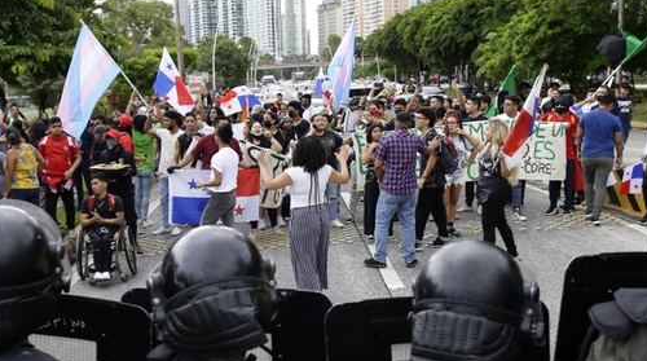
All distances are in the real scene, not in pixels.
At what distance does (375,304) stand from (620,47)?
12191 mm

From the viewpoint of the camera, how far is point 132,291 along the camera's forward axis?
10.2ft

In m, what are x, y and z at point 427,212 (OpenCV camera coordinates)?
(1.23, 0.38, 8.49)

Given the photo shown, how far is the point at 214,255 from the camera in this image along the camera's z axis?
2.18 meters

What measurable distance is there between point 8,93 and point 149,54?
20681 millimetres

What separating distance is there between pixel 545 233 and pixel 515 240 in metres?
0.51

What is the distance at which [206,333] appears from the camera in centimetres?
206

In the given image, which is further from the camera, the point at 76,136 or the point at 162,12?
the point at 162,12

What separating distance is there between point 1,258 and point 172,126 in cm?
808

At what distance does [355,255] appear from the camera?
8567 millimetres

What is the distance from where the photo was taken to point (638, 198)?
9805mm

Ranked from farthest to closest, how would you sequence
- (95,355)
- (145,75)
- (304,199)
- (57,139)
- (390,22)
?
(390,22)
(145,75)
(57,139)
(304,199)
(95,355)

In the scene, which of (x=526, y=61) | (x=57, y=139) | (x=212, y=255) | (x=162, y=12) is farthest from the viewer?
(x=162, y=12)

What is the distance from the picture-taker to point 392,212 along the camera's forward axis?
25.4 ft

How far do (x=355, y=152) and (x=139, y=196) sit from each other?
11.3ft

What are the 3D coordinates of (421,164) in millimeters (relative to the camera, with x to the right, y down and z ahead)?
(1271, -202, 9319)

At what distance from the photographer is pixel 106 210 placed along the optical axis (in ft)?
25.5

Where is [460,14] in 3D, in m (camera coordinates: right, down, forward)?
(9.20, -11.17, 48.27)

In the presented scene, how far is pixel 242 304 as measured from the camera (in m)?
2.12

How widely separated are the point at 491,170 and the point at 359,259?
6.11 ft

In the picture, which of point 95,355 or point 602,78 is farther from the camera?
point 602,78

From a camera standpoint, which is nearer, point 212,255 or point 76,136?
point 212,255

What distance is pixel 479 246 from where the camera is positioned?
7.10 ft
